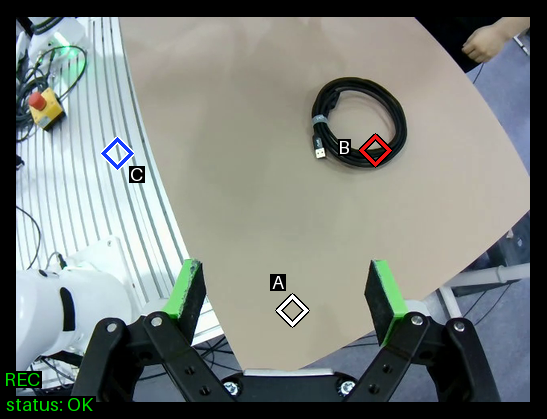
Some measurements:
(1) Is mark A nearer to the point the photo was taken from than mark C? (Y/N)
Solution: Y
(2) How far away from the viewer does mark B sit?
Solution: Close to 0.381 m.
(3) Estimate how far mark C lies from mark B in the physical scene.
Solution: That's roughly 0.500 m.
